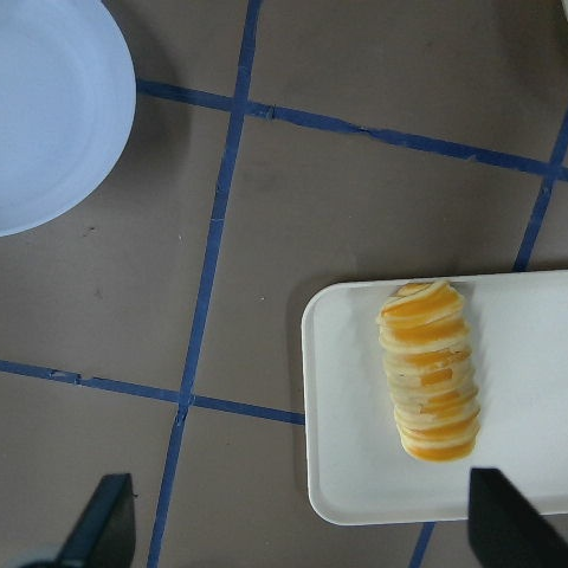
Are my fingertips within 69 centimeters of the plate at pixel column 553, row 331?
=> Yes
